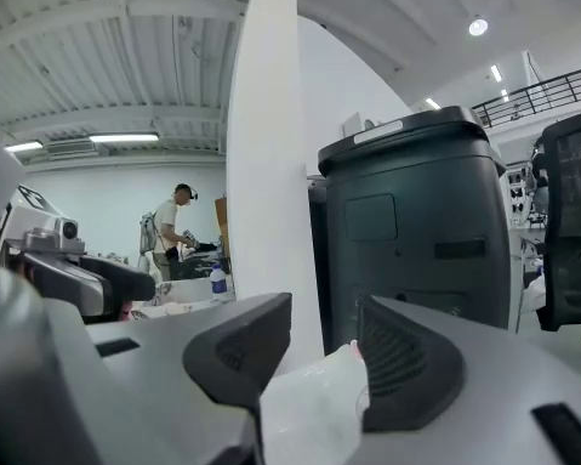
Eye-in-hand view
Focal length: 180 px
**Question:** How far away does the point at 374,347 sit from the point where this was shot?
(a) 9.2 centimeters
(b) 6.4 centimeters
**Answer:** (a) 9.2 centimeters

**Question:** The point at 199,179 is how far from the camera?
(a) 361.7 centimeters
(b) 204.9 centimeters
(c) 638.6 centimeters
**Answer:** (a) 361.7 centimeters

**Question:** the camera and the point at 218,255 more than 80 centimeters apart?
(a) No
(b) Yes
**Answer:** (b) Yes

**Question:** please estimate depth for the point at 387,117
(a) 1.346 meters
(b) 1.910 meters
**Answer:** (b) 1.910 meters

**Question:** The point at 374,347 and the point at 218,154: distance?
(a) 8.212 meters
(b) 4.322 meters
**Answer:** (b) 4.322 meters

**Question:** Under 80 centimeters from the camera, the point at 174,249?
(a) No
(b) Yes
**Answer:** (a) No

